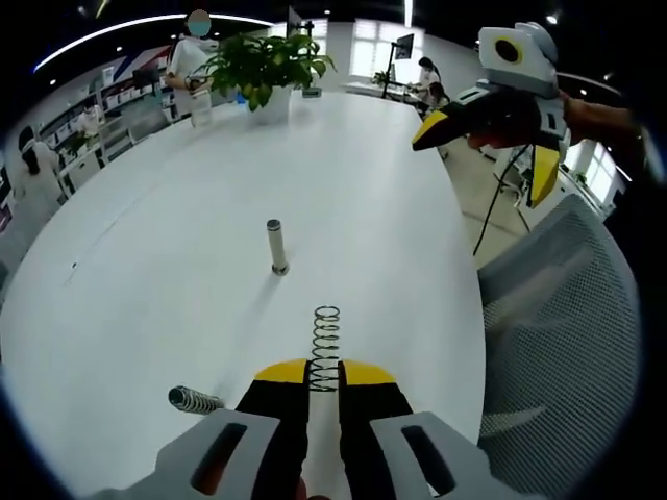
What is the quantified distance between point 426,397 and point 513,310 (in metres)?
0.151

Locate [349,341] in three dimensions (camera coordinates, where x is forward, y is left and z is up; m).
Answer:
(0.171, -0.018, -0.066)

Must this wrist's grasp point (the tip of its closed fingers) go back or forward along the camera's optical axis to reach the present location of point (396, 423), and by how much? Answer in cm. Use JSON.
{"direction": "back", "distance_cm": 6.3}

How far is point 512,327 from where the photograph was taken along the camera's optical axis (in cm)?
17.6

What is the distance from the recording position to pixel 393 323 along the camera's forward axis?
0.600 ft

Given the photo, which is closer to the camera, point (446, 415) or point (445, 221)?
point (446, 415)

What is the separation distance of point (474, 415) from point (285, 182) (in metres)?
0.377

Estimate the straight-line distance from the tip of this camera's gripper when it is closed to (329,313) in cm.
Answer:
7.3

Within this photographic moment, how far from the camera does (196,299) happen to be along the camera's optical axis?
184mm

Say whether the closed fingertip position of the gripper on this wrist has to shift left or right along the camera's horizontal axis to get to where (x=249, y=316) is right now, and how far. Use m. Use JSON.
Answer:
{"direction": "left", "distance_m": 0.071}

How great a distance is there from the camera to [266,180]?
0.328 m

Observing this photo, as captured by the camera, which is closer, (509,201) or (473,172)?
(509,201)

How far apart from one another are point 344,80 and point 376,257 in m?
5.469

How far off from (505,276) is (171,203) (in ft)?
1.595

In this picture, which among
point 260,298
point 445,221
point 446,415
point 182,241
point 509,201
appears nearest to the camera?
point 446,415

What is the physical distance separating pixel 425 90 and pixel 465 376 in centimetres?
343.4

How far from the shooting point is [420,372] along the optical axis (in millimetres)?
153

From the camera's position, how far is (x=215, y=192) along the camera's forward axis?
1.000ft

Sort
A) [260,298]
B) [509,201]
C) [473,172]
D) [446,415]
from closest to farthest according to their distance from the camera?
[446,415], [260,298], [509,201], [473,172]

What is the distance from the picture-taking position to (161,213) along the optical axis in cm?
27.0

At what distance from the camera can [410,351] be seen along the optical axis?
0.165 m

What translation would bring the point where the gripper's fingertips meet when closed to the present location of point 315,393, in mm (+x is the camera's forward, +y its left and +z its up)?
(26, 13, -40)

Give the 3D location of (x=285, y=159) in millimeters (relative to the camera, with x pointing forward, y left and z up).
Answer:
(385, 82, 191)

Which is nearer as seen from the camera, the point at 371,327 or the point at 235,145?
the point at 371,327

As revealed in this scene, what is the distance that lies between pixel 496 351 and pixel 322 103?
3.784 ft

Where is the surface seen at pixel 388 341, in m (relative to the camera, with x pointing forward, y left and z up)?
(0.172, -0.050, -0.068)

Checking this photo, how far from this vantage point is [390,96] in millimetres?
2261
